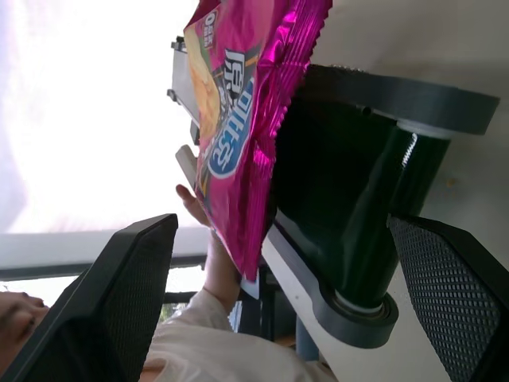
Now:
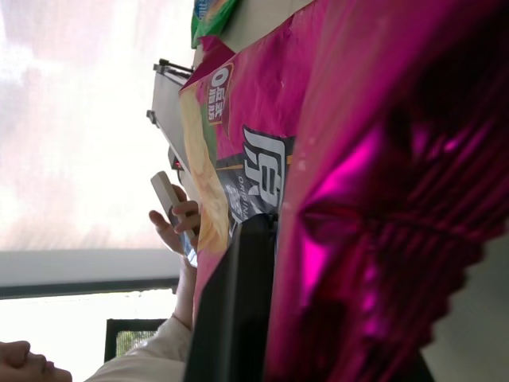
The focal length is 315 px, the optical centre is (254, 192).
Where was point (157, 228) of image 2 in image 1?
[184, 201]
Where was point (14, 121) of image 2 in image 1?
[43, 110]
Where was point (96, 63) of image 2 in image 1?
[115, 47]
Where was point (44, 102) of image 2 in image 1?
[69, 89]
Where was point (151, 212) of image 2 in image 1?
[178, 186]
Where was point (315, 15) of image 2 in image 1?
out of view
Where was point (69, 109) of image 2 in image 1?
[93, 95]
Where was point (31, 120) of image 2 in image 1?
[58, 108]
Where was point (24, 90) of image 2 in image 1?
[50, 79]
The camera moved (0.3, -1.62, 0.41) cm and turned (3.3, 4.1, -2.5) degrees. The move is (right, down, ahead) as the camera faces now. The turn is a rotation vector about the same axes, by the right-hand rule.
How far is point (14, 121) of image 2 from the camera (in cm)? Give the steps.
Match in image 1: (43, 110)
Lens distortion: small
With the camera's turn undone = (43, 110) rotated by (-3.3, -4.1, 2.5) degrees = (16, 115)
Disparity in y = 115 − 121 = -6 px, too small to triangulate
Depth ≈ 81.2 cm
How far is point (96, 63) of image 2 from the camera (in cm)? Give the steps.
Match in image 1: (115, 47)
Lens distortion: small
With the camera's turn undone = (115, 47) rotated by (-3.3, -4.1, 2.5) degrees = (97, 58)
Disparity in y = 58 − 63 = -5 px, too small to triangulate
Depth ≈ 82.1 cm
